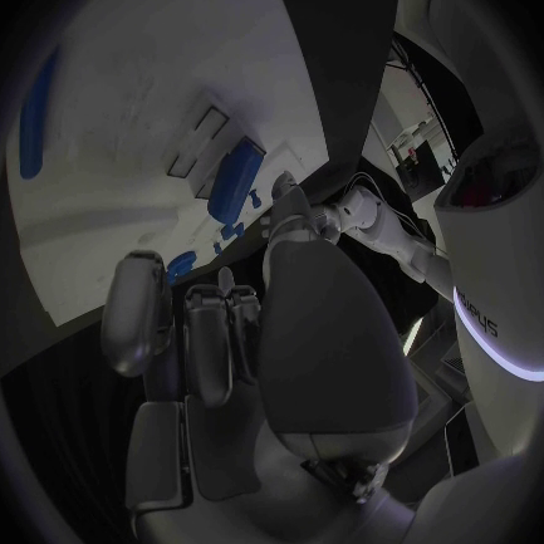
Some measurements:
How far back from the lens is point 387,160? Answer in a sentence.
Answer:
Point 387,160 is at a depth of 1.131m.
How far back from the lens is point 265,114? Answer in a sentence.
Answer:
Point 265,114 is at a depth of 0.124m.
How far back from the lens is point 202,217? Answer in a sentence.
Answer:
Point 202,217 is at a depth of 0.226m.
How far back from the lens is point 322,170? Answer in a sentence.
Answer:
Point 322,170 is at a depth of 0.331m.
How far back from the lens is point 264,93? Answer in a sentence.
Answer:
Point 264,93 is at a depth of 0.103m.
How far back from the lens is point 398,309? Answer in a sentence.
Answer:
Point 398,309 is at a depth of 1.219m.
